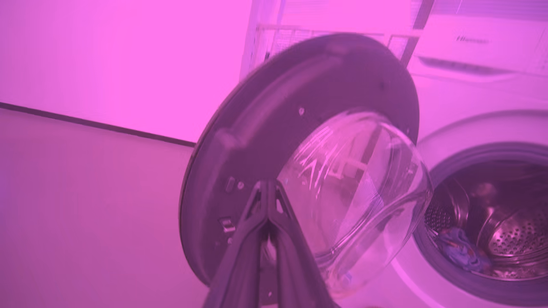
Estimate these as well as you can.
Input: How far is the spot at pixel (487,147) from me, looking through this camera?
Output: roughly 35.2 centimeters
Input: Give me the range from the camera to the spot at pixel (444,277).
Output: roughly 41.7 centimeters
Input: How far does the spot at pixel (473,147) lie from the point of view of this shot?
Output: roughly 36.5 centimeters
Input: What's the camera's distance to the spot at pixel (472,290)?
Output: roughly 38.2 centimeters
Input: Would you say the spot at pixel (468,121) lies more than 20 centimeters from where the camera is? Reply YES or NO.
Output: YES
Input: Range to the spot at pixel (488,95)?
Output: roughly 34.4 centimeters
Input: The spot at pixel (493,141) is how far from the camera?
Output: roughly 34.6 centimeters
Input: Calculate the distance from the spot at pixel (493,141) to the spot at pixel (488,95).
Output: roughly 8.1 centimeters
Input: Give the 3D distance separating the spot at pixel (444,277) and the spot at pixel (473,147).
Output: roughly 27.7 centimeters
